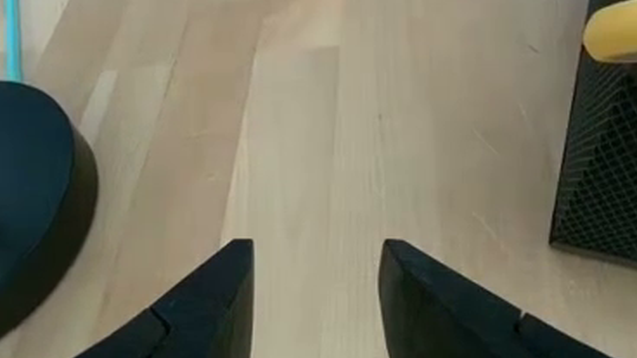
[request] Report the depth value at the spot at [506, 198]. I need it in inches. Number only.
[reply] 9.5
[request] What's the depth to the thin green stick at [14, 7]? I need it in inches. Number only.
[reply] 14.6
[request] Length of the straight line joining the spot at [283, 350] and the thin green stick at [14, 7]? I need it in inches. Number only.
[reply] 12.3
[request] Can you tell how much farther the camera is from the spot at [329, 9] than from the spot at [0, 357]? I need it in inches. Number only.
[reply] 3.8
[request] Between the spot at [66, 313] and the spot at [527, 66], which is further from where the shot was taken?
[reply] spot at [527, 66]
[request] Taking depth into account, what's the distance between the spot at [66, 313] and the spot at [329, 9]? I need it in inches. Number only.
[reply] 8.4
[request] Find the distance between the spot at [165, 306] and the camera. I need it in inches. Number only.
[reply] 2.8
